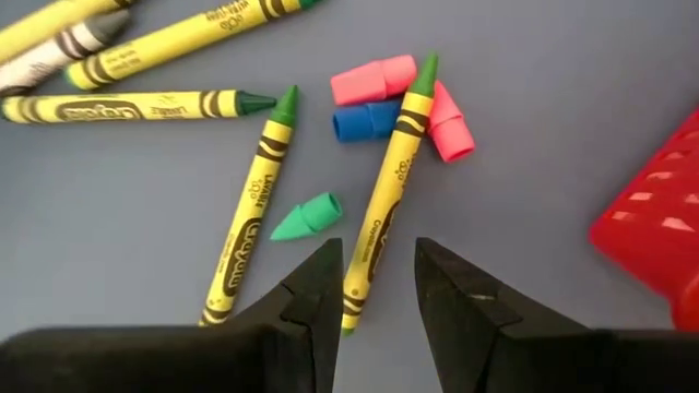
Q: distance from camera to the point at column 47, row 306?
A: 13.5 cm.
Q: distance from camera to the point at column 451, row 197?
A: 11.5 cm.
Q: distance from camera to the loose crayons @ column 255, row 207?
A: 11.5 cm.
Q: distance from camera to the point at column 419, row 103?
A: 10.2 cm.
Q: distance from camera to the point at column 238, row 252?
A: 11.7 cm.
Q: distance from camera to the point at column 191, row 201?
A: 12.4 cm.
